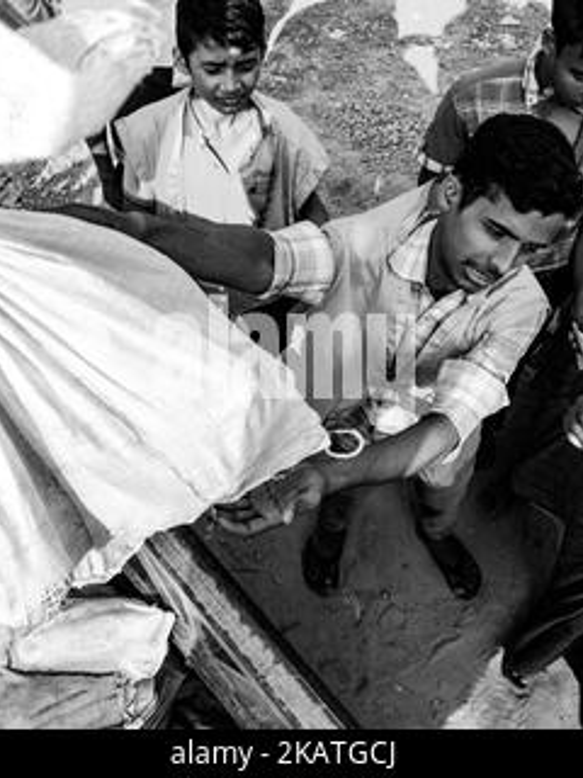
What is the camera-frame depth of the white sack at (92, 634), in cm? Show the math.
Edge pixels: (12, 639), (168, 649)
Real size across the line of sight ≈ 31.8 cm
Apparent size = √((168 - 12)² + (649 - 639)²) = 156 px
Focal length ≈ 1000 px
Distance = focal length × real size / apparent size = 1000 × 31.8 / 156 = 203.8 cm
